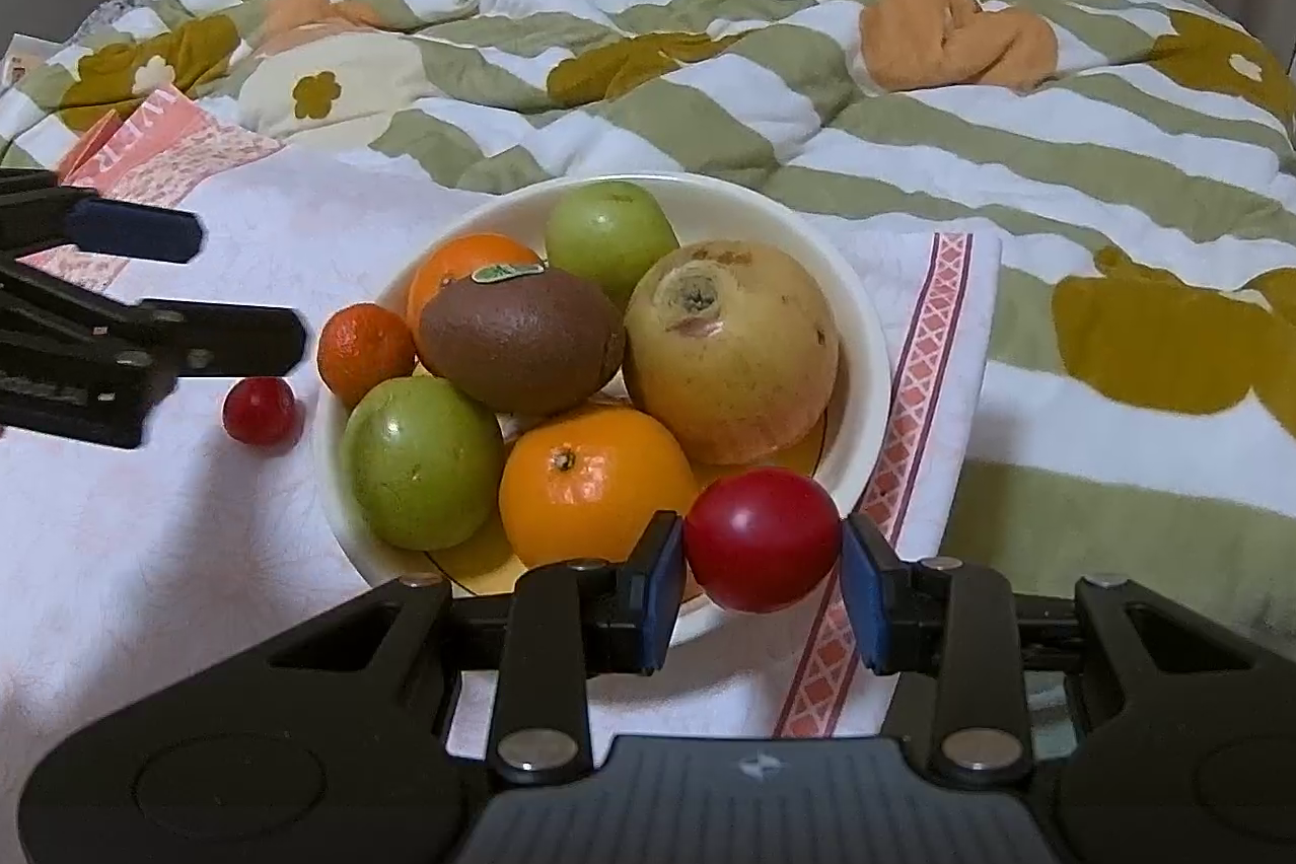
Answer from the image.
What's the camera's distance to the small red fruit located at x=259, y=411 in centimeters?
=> ~25.6 cm.
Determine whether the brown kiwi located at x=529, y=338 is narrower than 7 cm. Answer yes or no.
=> Yes.
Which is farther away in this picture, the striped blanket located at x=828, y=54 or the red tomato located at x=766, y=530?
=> The striped blanket.
